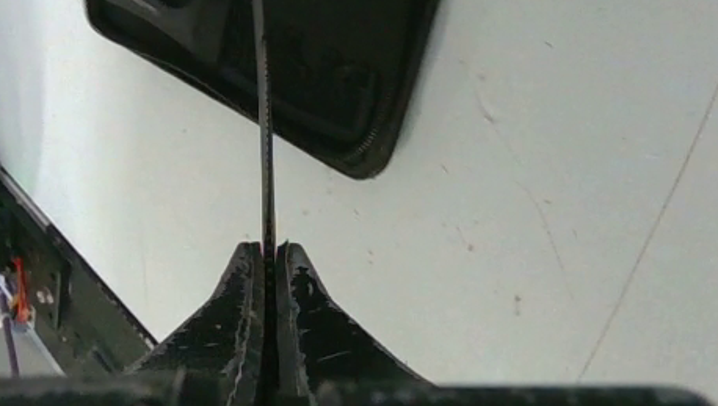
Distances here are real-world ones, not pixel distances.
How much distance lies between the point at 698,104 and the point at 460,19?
8.2 cm

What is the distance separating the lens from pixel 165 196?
1.289ft

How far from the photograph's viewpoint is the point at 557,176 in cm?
23.5

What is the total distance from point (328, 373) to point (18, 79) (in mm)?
503

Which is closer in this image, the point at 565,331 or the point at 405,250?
the point at 565,331

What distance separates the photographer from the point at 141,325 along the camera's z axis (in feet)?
1.461

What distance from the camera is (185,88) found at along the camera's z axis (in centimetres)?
35.5

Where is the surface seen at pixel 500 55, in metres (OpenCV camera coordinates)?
(0.048, -0.051, 0.237)

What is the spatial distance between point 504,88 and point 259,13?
0.108m

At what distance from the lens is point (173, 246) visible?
39.8cm

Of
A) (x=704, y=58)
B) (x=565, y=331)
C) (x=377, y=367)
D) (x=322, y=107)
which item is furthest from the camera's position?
(x=322, y=107)

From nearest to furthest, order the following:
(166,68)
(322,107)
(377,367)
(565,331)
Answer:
(377,367) < (565,331) < (322,107) < (166,68)

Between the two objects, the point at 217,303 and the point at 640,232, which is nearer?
the point at 217,303

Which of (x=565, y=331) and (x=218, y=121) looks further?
(x=218, y=121)

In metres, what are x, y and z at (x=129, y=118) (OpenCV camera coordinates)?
(-0.142, -0.052, 0.400)

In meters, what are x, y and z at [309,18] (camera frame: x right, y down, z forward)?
(-0.021, -0.076, 0.274)

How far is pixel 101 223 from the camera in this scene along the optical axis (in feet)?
1.482

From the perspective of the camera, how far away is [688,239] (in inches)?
8.40

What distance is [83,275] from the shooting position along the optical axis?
0.485 m

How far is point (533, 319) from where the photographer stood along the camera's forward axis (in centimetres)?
25.4

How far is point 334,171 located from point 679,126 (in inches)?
5.48

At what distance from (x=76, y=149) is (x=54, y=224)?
0.086m

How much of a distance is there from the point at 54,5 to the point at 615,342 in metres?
0.394
